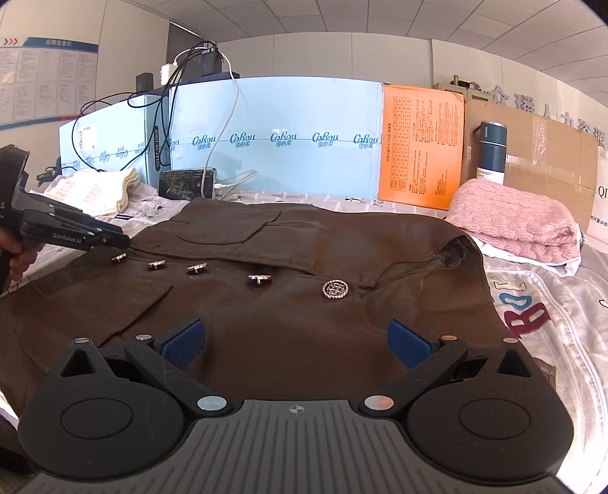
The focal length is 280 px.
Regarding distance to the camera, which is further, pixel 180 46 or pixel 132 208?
pixel 180 46

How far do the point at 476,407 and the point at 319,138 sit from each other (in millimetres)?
572

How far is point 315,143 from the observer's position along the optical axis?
555mm

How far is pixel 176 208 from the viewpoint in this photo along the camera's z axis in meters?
0.52

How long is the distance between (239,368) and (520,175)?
2.282ft

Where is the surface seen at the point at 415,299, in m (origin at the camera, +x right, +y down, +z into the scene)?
(0.097, 0.037, 0.211)

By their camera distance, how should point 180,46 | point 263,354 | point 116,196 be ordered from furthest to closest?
point 180,46 → point 116,196 → point 263,354

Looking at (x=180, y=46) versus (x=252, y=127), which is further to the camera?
(x=180, y=46)

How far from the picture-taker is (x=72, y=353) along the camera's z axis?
66 millimetres

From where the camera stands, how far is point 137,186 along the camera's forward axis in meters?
0.59

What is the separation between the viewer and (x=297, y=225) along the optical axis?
1.176 ft

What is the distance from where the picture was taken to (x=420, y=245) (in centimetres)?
30.8

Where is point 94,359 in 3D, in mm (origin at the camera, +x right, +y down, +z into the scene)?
(-61, 33, 66)

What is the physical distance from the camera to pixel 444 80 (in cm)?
308.8

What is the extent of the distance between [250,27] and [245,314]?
438.1cm

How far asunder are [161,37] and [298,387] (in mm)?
3909

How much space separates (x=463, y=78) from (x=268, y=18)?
2853 millimetres

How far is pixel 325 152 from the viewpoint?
56.1 centimetres

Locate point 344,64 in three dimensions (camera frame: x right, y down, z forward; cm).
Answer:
(72.1, -271.8, 339.5)

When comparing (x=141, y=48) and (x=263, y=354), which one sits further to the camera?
(x=141, y=48)

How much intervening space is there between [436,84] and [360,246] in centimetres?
411.5

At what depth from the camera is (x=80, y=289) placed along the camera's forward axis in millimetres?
207

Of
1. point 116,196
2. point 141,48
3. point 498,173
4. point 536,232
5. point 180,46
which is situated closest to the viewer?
point 536,232
